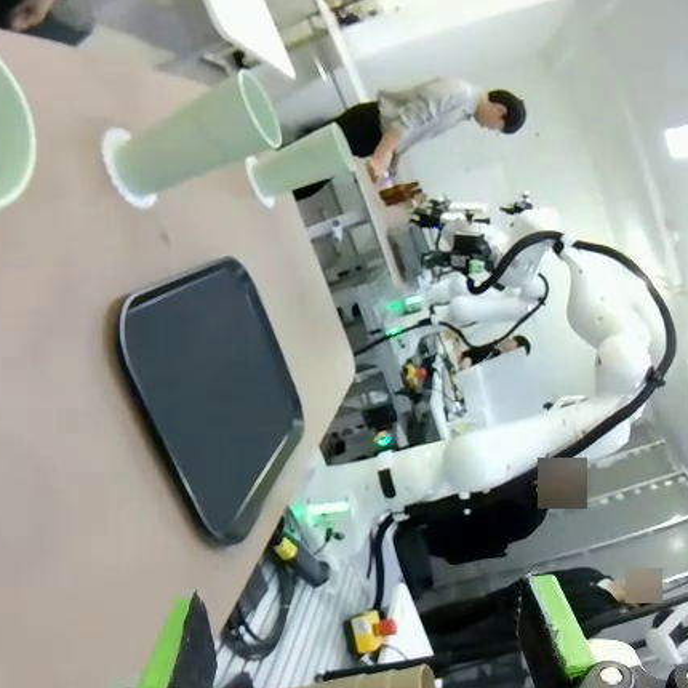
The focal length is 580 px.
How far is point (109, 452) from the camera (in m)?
0.442
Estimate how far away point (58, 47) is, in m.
0.485
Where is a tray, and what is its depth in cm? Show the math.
Location: (213, 392)
Edge pixels: (170, 280), (261, 512)
Size in pixels = sqrt((261 - 170)^2 + (512 - 280)^2) = 249 px
Real size ≈ 26.8 cm
Distance = focal length * real size / size in pixels = 580 * 26.8 / 249 = 62.4 cm
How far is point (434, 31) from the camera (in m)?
3.423
